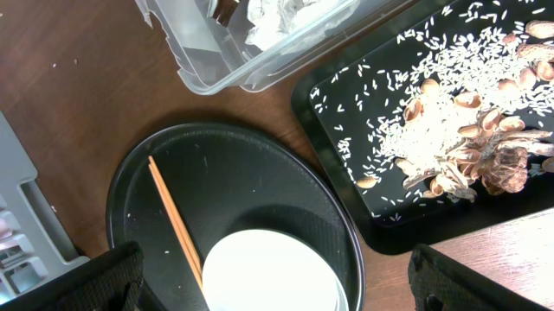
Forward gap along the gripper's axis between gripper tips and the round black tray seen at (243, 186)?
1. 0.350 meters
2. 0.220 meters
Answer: 2. 0.220 meters
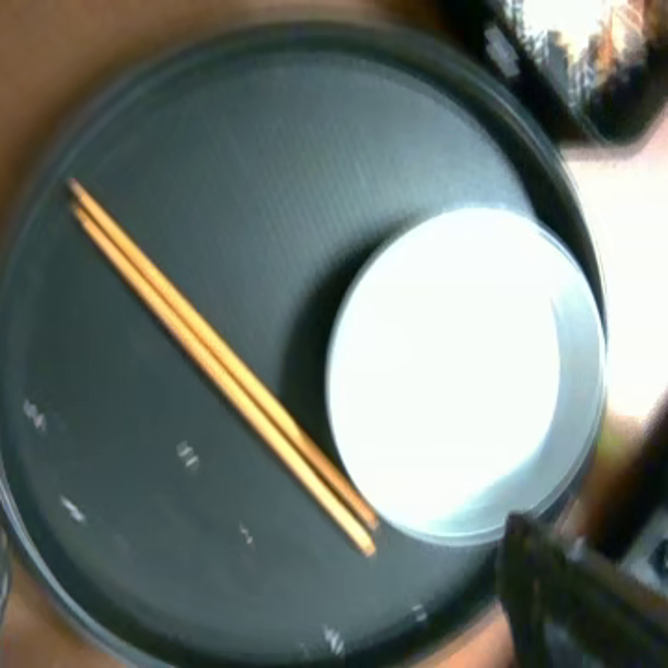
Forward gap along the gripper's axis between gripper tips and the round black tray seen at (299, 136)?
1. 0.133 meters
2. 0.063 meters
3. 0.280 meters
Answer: 3. 0.280 meters
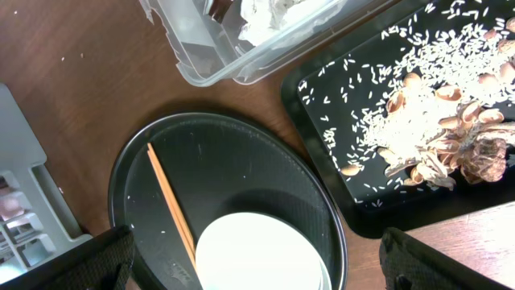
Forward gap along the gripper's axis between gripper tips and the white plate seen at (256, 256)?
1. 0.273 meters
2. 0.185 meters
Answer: 2. 0.185 meters
